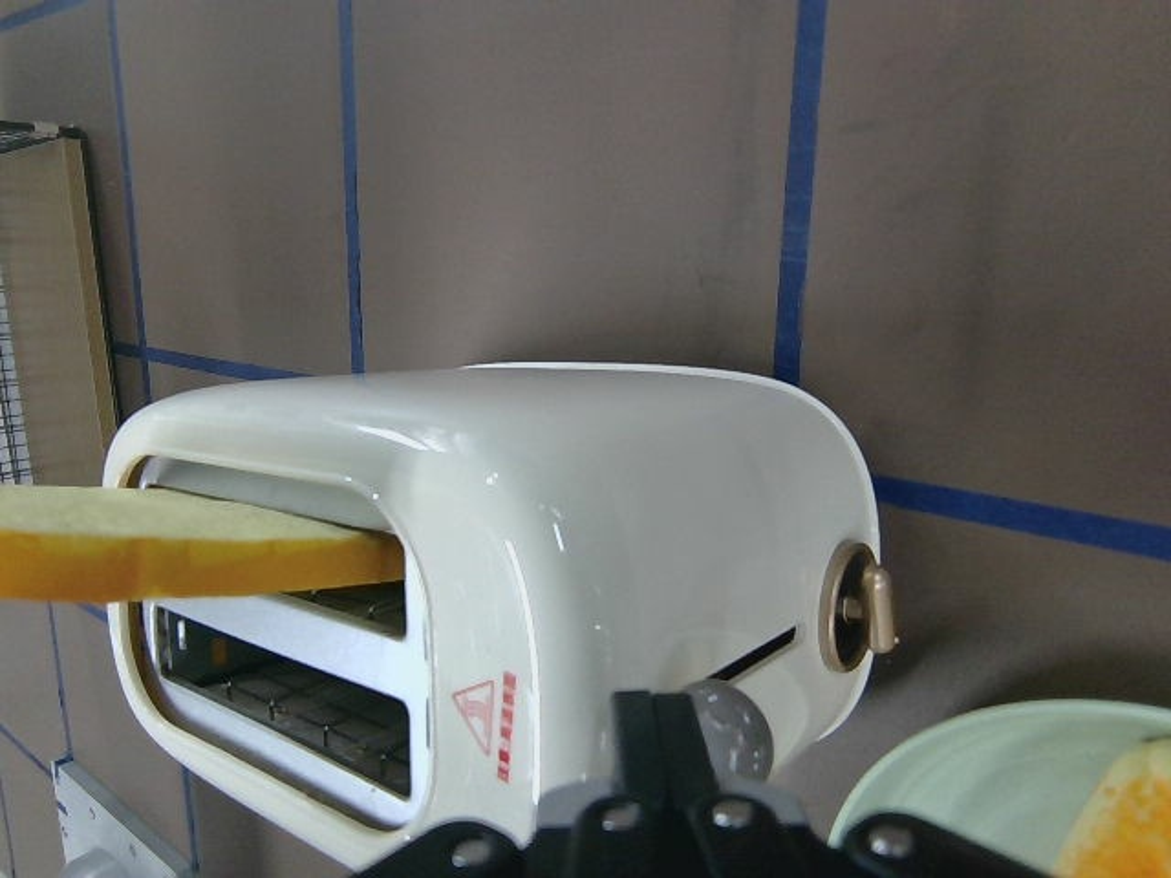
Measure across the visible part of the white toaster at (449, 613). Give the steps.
Actual size ≈ 25.4 cm
Edge pixels: (111, 640), (885, 579)
Size in the image = √((885 - 111)² + (640 - 579)²) = 776 px
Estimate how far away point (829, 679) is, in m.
0.247
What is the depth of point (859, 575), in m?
0.253
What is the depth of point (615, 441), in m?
0.199
